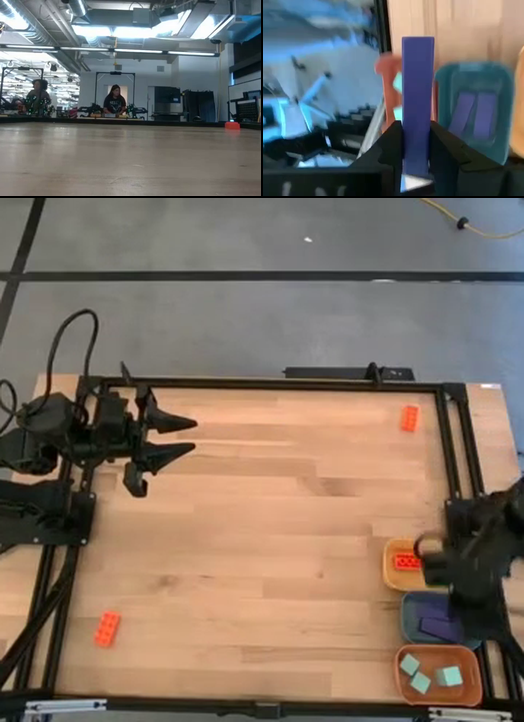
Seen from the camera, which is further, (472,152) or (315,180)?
(472,152)

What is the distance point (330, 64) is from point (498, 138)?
5.008ft

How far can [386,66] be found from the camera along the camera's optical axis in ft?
1.09

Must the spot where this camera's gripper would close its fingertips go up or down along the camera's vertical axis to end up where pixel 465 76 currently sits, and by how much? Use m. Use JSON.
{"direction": "up", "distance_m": 0.053}

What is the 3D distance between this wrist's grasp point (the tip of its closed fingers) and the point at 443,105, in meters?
0.21

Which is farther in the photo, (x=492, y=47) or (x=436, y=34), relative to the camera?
(x=436, y=34)

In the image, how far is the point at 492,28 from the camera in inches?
9.98

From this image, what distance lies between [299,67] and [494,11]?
1.91 m

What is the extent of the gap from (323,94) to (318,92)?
0.07 metres

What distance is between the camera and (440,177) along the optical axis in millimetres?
77

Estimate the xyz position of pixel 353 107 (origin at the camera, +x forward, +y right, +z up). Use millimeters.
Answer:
(1535, -344, -77)

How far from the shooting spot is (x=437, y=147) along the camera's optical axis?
0.08 meters

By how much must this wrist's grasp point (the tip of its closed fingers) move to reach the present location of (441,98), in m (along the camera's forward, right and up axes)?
(0.184, 0.066, 0.017)

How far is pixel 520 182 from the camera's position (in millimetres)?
34

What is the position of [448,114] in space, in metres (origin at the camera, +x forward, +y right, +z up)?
(0.310, 0.097, -0.028)

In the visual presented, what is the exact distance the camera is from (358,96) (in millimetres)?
1475

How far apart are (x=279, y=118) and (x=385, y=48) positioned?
1335 millimetres

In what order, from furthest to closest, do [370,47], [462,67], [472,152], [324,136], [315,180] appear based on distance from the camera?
[370,47] → [324,136] → [462,67] → [472,152] → [315,180]

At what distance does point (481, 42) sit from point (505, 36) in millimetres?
32

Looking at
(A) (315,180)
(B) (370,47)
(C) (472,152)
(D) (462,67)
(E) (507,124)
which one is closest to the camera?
(A) (315,180)

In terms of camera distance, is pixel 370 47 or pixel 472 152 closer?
pixel 472 152

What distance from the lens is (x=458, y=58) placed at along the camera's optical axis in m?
0.29

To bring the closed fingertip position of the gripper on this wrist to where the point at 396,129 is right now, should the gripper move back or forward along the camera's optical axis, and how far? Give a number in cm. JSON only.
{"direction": "back", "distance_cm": 2.3}

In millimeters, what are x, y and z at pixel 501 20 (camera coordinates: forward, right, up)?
(245, 156, 111)

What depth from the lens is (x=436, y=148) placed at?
0.265ft

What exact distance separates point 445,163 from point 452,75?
0.812 ft

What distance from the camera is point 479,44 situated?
0.27m
